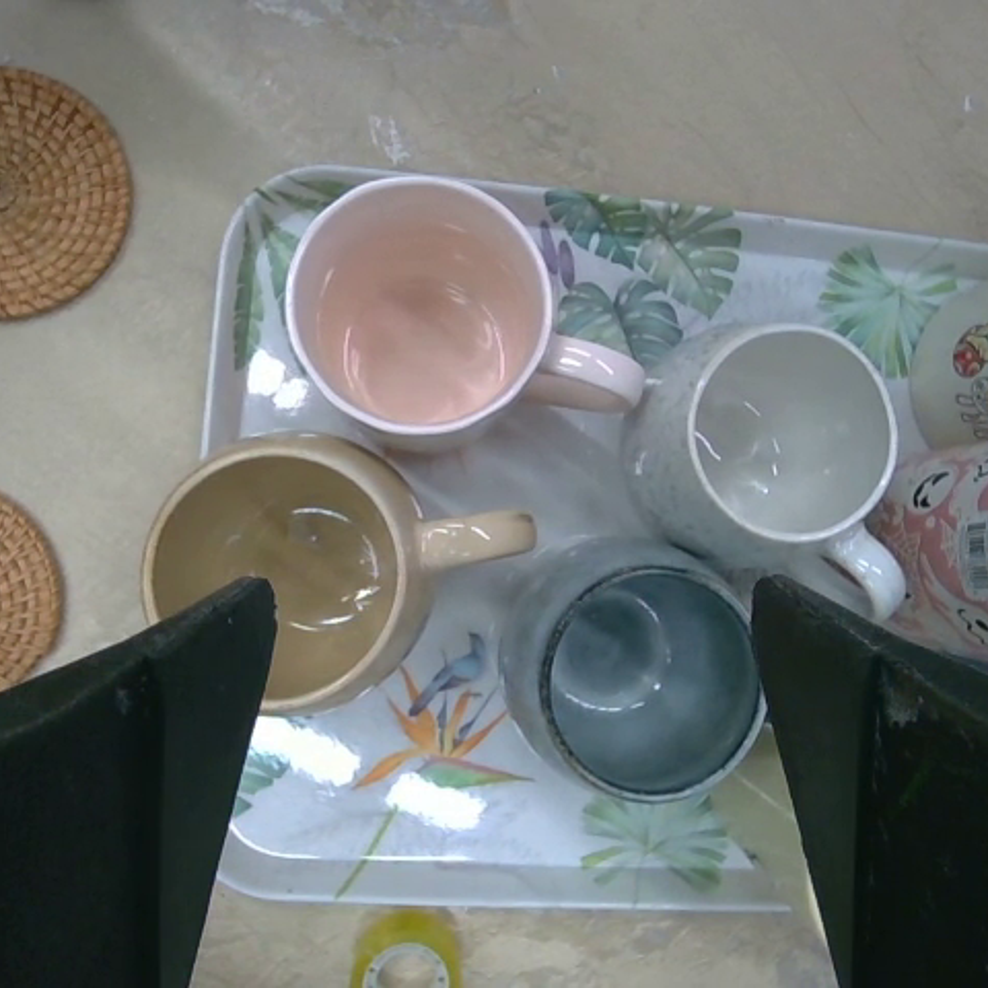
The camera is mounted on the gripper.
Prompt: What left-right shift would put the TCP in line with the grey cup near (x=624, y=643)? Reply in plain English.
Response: 4.7 centimetres to the right, approximately.

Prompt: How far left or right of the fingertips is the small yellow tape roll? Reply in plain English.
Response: Something like 4.5 centimetres to the left.

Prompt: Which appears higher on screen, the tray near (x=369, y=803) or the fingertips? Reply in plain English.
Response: The fingertips are higher in the 2D image.

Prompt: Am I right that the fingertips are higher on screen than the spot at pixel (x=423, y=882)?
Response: Yes.

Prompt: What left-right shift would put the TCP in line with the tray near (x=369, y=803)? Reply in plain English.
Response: 6.3 centimetres to the left or so.

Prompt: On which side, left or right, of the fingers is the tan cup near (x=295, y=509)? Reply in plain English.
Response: Left, judging by the image.

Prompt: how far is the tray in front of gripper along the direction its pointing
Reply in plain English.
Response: The tray: 3.6 centimetres.

